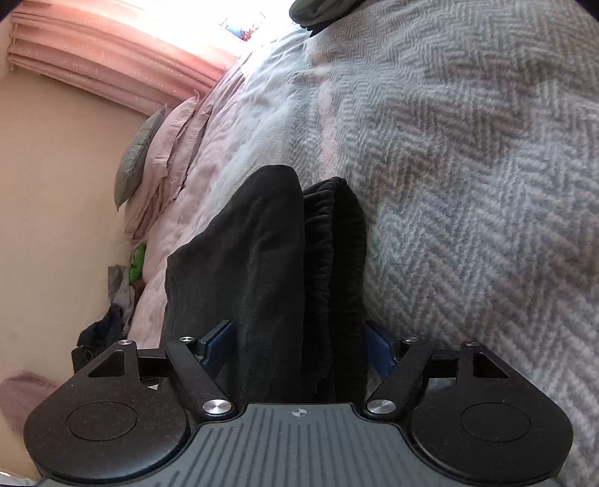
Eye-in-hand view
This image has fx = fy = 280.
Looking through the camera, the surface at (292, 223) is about 14.2 centimetres away.
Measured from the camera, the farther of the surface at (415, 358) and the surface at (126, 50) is the surface at (126, 50).
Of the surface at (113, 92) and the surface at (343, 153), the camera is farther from the surface at (113, 92).
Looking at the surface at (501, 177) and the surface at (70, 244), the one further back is the surface at (70, 244).
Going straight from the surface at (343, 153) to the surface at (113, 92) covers 259.7 centimetres.
